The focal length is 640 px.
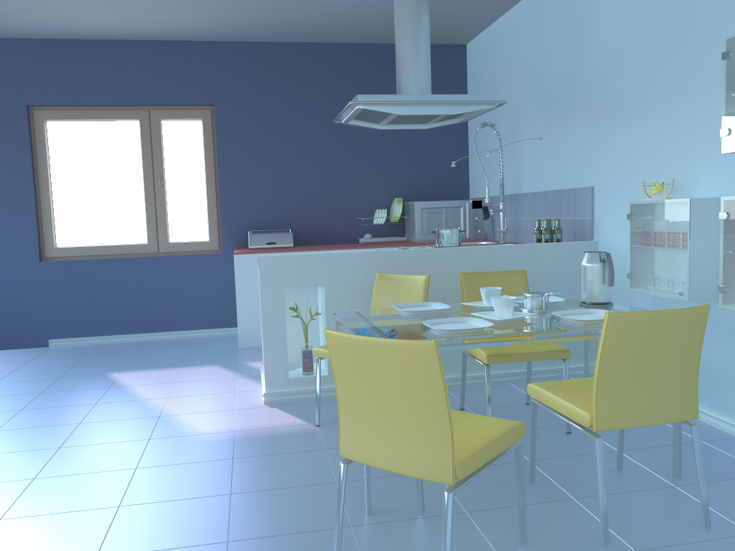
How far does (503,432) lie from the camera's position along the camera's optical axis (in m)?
1.78

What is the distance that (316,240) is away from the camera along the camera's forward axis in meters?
5.64

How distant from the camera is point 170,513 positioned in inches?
86.3

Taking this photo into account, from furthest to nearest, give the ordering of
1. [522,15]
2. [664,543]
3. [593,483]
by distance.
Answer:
1. [522,15]
2. [593,483]
3. [664,543]

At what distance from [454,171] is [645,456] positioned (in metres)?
3.69

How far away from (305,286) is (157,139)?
2.68 meters

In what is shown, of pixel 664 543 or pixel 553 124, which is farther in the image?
pixel 553 124

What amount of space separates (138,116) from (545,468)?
4384 millimetres

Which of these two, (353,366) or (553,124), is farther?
(553,124)

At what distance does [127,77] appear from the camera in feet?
17.2

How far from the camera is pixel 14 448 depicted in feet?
9.48

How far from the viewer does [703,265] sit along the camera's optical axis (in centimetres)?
276

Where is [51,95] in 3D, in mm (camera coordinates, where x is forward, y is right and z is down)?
(5145, -2556, -1453)

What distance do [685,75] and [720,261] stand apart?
3.10ft

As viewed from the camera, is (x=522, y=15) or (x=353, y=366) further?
(x=522, y=15)

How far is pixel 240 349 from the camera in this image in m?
4.92

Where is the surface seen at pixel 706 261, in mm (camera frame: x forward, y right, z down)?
(2756, 1468, -61)

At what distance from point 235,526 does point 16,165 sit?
4.25 meters

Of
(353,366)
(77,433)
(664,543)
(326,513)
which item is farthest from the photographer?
(77,433)

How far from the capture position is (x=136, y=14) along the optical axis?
460 centimetres

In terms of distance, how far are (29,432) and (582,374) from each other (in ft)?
9.87

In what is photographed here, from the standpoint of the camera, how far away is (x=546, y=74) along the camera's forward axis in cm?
427

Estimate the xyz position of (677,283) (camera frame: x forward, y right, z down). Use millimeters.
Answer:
(2819, 1375, 37)
